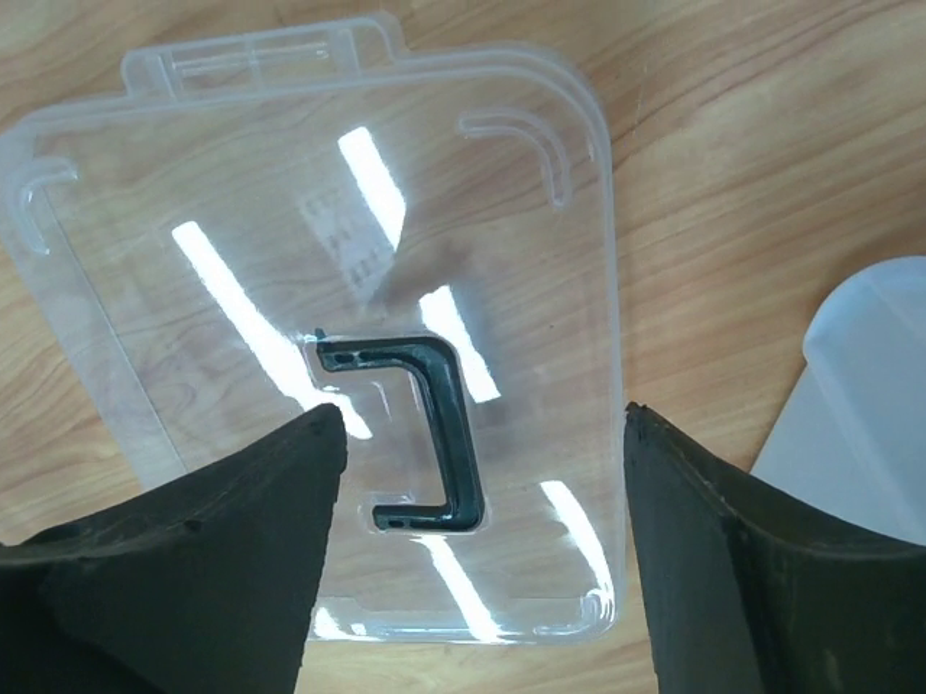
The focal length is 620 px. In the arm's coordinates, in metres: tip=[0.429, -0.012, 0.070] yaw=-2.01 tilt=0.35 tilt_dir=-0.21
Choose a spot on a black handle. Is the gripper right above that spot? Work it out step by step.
Black handle: pixel (424, 354)
Going straight down, the gripper lands at: (498, 314)
Error right in the image: about -0.023 m
Error up in the image: about -0.012 m
Image right, in the arm's axes = (cos(yaw), sin(yaw)) = (cos(-2.01), sin(-2.01)) = (-0.425, -0.905)
Image up, in the arm's axes = (-sin(yaw), cos(yaw)) = (0.905, -0.425)
Move = error right * image right + error up * image up = -0.023 * (-0.425, -0.905) + (-0.012) * (0.905, -0.425) = (-0.001, 0.026) m
Goal = tip + move = (0.429, -0.012) + (-0.001, 0.026) = (0.428, 0.014) m
Distance to move = sqrt((-0.001)^2 + 0.026^2) = 0.026 m
Lined up (within 0.02 m)? 0.026 >= 0.02, so no
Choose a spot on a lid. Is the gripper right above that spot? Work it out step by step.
Lid: pixel (306, 224)
Going straight down, the gripper lands at: (498, 314)
Error right in the image: about -0.057 m
Error up in the image: about 0.028 m
Image right, in the arm's axes = (cos(yaw), sin(yaw)) = (cos(-2.01), sin(-2.01)) = (-0.425, -0.905)
Image up, in the arm's axes = (-sin(yaw), cos(yaw)) = (0.905, -0.425)
Move = error right * image right + error up * image up = -0.057 * (-0.425, -0.905) + 0.028 * (0.905, -0.425) = (0.050, 0.040) m
Goal = tip + move = (0.429, -0.012) + (0.050, 0.040) = (0.479, 0.028) m
Distance to move = sqrt(0.050^2 + 0.040^2) = 0.064 m
Lined up (within 0.02 m)? 0.064 >= 0.02, so no
